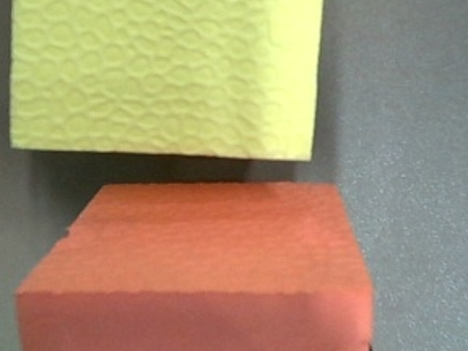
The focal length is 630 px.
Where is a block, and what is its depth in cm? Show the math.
Pixel: (199, 316)
Edges: (21, 339), (369, 339)
Span in the image = 369 − 21 = 348 px
Actual span ≈ 5.8 cm
Depth = focal length × actual span ÷ span in the image = 630 × 5.8 ÷ 348 = 10.5 cm
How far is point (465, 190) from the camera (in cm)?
19.4
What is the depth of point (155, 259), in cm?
11.7
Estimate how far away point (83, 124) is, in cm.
11.9
